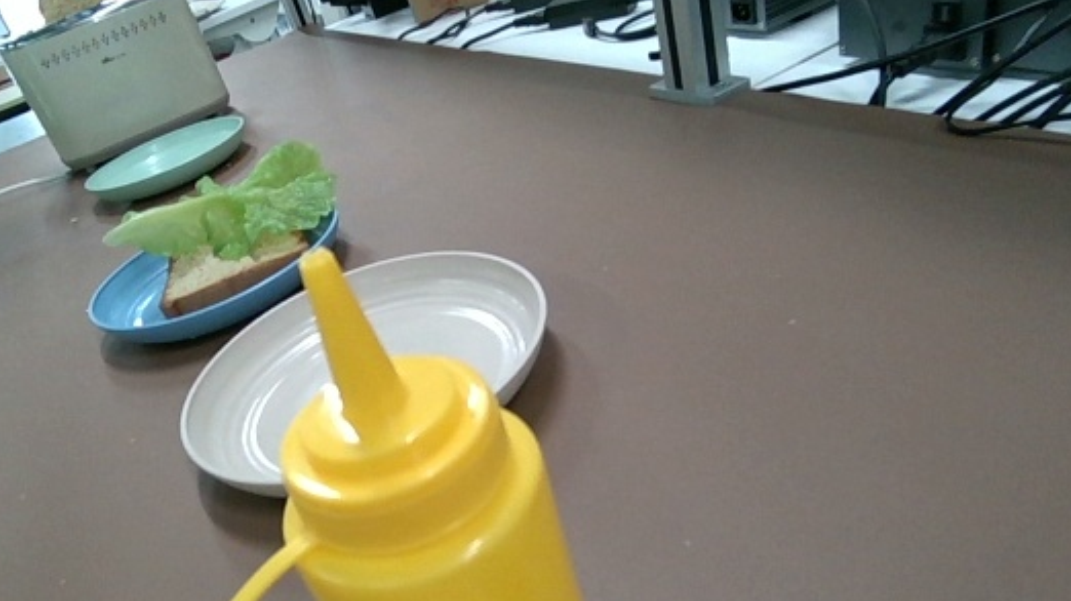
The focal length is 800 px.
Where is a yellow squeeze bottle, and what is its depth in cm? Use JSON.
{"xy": [433, 565], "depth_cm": 13.1}
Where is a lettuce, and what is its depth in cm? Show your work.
Location: (288, 191)
Opposite edges: (147, 252), (326, 173)
Apparent size = √((326 - 147)² + (252 - 173)²) = 196 px
Physical size ≈ 14.4 cm
Distance = focal length · physical size / apparent size = 800 · 14.4 / 196 = 58.8 cm
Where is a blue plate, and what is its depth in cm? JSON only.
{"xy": [124, 308], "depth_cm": 59.3}
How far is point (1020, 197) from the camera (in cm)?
39.9
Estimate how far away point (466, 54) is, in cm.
101.8
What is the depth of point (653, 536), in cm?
29.2
